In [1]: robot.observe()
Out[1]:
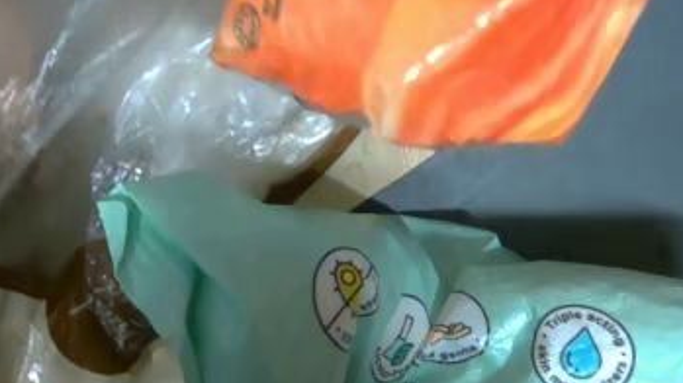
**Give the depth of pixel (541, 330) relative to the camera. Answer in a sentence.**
That's 9.3cm.

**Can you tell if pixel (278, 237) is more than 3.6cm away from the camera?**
yes

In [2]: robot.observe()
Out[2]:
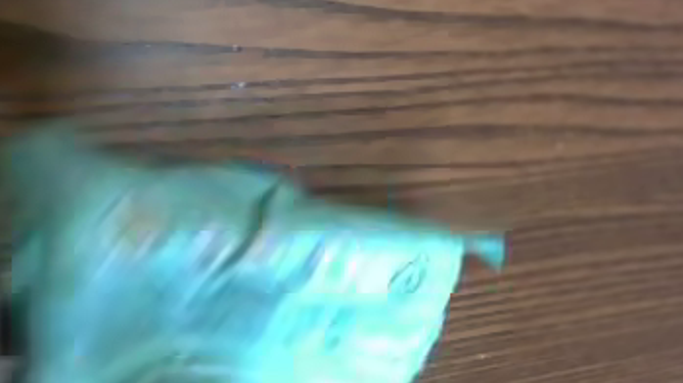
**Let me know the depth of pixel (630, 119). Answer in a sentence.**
It's 21.2cm away.

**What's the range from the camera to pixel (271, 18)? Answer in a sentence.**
The camera is 15.4cm from pixel (271, 18).

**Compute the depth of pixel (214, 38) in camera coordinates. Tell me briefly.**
Depth: 14.9cm.

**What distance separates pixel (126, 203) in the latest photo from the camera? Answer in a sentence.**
The depth is 14.6cm.

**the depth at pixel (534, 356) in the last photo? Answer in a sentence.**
It's about 22.6cm away.

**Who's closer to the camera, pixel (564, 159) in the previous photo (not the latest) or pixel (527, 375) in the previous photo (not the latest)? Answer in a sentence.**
Pixel (527, 375) in the previous photo (not the latest) is closest.

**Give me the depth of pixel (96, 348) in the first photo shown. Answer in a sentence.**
It's 9.0cm away.

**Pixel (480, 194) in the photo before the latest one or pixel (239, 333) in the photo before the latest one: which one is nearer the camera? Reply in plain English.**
Going with pixel (239, 333) in the photo before the latest one.

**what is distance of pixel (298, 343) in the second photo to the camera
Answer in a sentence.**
The camera is 15.8cm from pixel (298, 343) in the second photo.

